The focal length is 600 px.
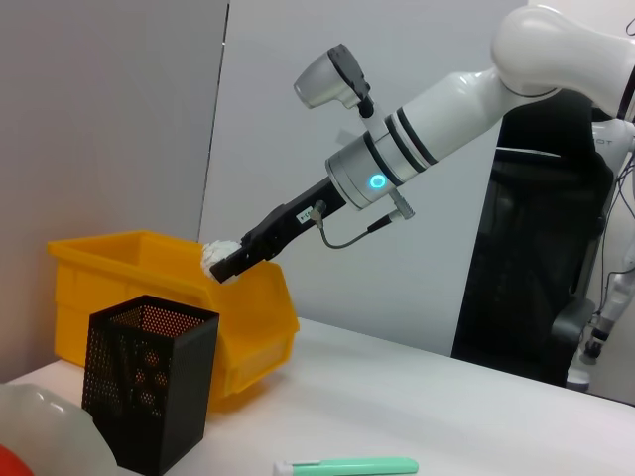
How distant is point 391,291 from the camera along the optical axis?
34.00 inches

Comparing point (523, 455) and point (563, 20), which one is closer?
point (563, 20)

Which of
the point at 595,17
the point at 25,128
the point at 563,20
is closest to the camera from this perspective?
the point at 563,20

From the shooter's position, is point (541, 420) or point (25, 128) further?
point (541, 420)

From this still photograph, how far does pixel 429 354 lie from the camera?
2.610 ft

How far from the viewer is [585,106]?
1659 mm

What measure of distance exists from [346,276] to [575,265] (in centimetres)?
100.9

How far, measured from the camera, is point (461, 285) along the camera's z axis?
2.774 feet

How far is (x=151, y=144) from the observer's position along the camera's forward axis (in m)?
0.73

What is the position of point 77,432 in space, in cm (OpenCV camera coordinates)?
(-15.0, 12.4, 39.4)

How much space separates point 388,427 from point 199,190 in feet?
1.49

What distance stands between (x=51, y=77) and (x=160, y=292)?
22.3 centimetres

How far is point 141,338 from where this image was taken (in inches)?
16.77

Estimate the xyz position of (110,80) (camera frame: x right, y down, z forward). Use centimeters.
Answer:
(-20.9, -16.8, 63.6)

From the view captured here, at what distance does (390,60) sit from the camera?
811mm

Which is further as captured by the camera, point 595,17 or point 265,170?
point 595,17

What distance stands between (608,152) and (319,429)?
6.361 feet

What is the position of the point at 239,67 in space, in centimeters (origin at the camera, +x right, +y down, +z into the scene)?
(-9.9, -24.2, 84.8)

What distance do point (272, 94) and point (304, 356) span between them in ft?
1.21

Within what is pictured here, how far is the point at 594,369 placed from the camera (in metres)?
2.55

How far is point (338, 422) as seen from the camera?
0.57 m

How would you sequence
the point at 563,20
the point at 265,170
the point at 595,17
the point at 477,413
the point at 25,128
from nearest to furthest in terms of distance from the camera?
the point at 563,20 → the point at 25,128 → the point at 477,413 → the point at 265,170 → the point at 595,17

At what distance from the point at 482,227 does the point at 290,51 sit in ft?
3.76
